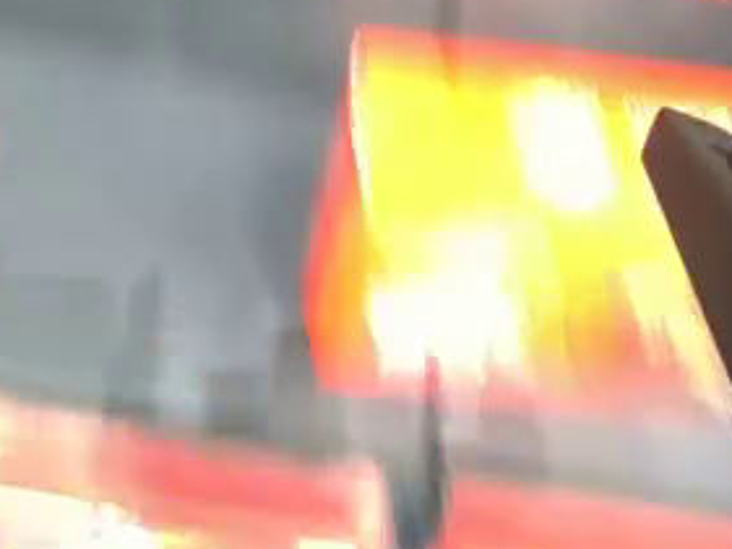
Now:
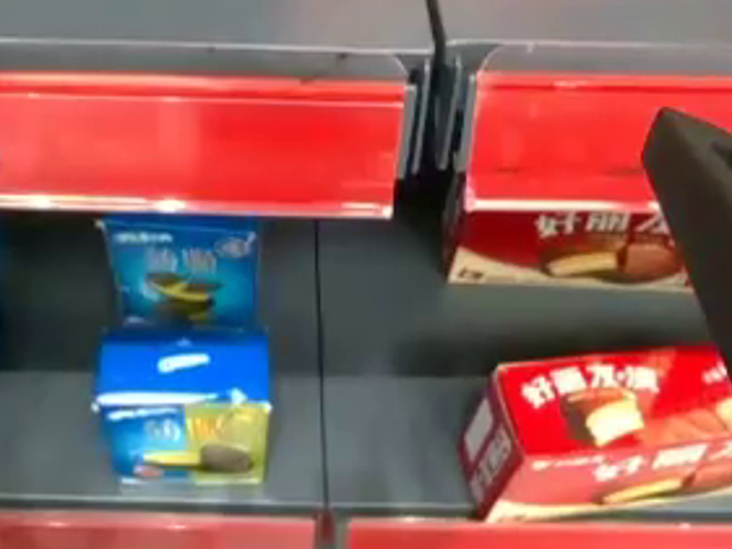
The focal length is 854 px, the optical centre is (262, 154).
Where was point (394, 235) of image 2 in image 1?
hidden
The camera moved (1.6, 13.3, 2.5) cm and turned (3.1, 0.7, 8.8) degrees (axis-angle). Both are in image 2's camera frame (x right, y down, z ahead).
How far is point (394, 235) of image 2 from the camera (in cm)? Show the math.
In image 1: hidden, so can't triangulate
Depth by eye ≈ 69.1 cm
